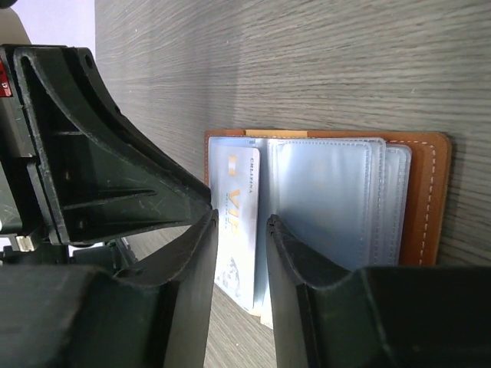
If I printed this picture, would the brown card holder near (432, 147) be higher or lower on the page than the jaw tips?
Higher.
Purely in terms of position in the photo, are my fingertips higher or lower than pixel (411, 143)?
Lower.
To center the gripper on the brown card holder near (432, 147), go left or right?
Right.
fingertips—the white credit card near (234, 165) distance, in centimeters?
About 3.5cm.
